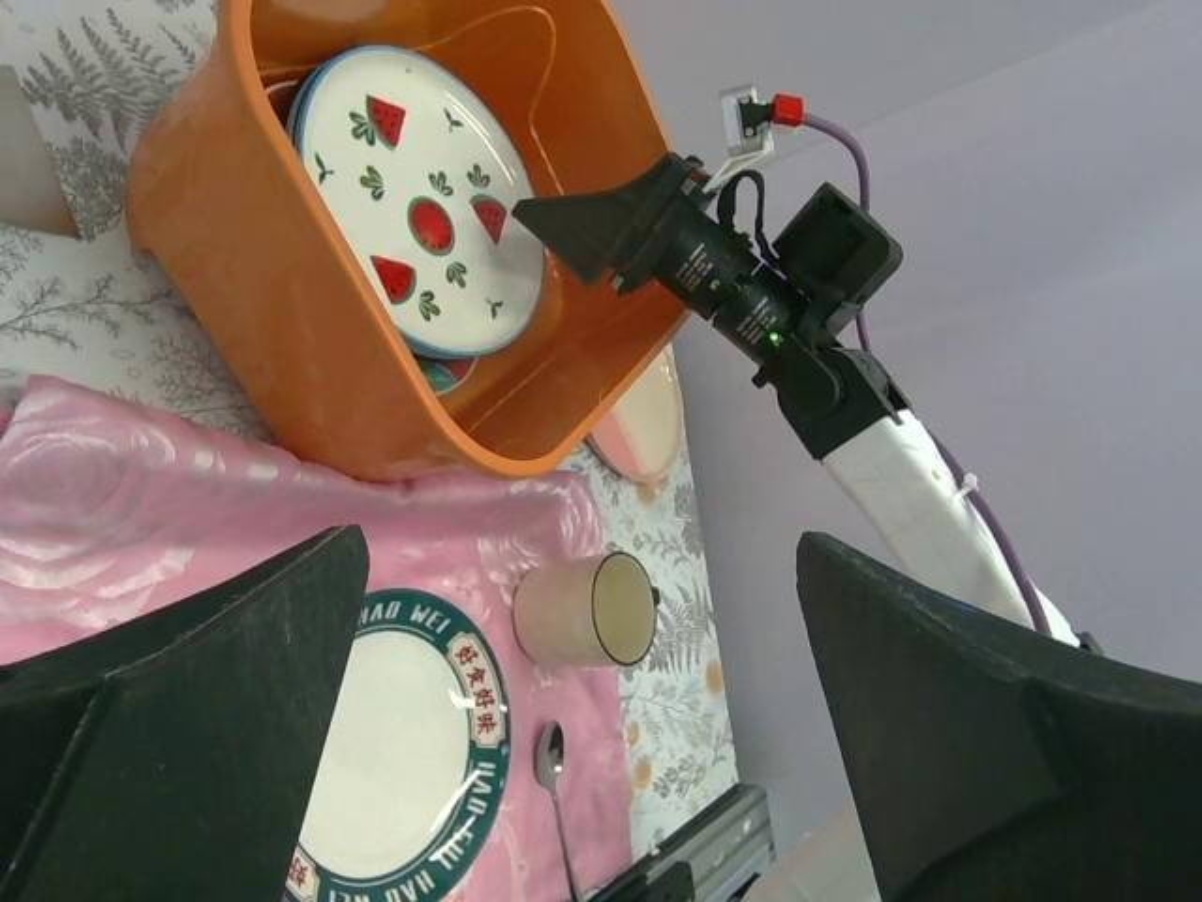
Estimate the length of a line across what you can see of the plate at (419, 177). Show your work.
True size ≈ 20.6 cm
Opposite edges: (350, 50), (512, 338)
Size in the image = √((512 − 350)² + (338 − 50)²) = 330 px
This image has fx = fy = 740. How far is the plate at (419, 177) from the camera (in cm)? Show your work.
Distance from the camera = focal length × true size ÷ size in the image = 740 × 20.6 ÷ 330 = 46.2 cm
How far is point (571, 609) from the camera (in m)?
0.56
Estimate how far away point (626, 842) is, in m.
0.65
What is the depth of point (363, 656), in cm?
46.9
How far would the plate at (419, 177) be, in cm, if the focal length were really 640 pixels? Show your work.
Distance from the camera = focal length × true size ÷ size in the image = 640 × 20.6 ÷ 330 = 40.0 cm
